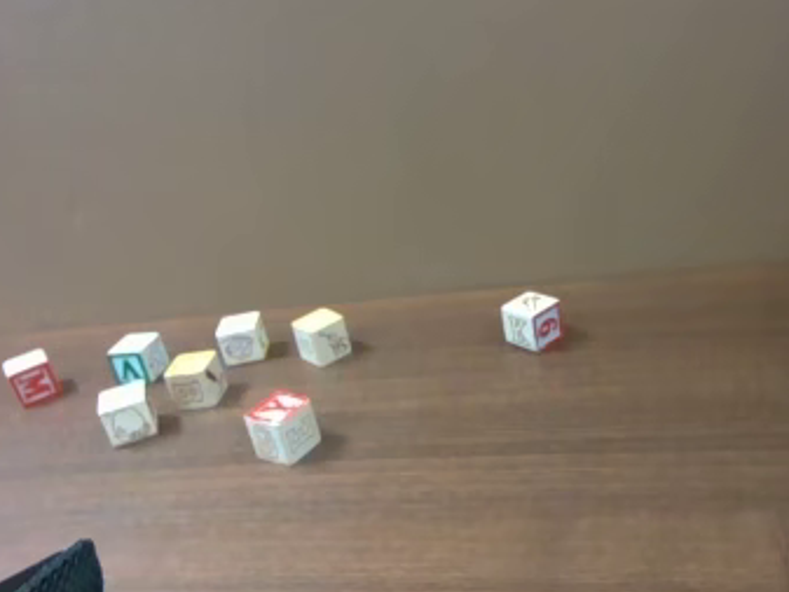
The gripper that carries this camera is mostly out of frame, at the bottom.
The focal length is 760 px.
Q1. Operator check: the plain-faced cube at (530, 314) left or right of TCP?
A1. right

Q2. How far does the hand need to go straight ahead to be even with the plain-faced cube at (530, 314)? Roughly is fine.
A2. approx. 40 centimetres

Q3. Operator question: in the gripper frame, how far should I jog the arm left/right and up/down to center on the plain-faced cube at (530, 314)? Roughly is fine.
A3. 4 centimetres to the right, 15 centimetres down

